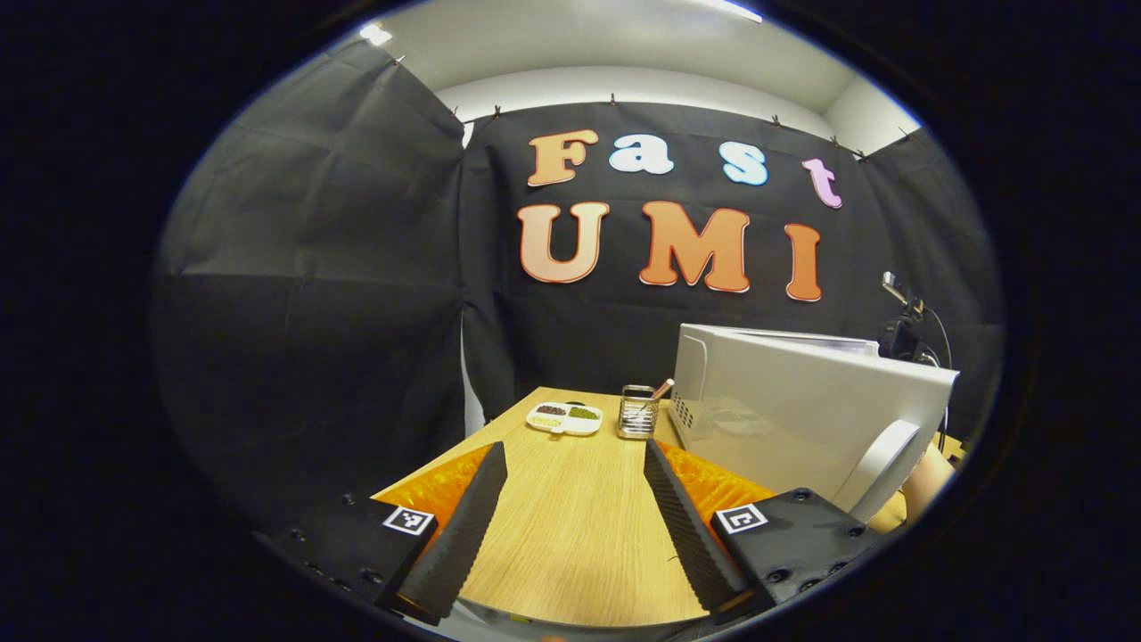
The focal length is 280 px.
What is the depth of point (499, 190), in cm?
100.3
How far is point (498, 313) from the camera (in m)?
1.061
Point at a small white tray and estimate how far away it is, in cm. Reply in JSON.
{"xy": [560, 424], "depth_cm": 51.1}
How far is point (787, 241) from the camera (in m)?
0.713
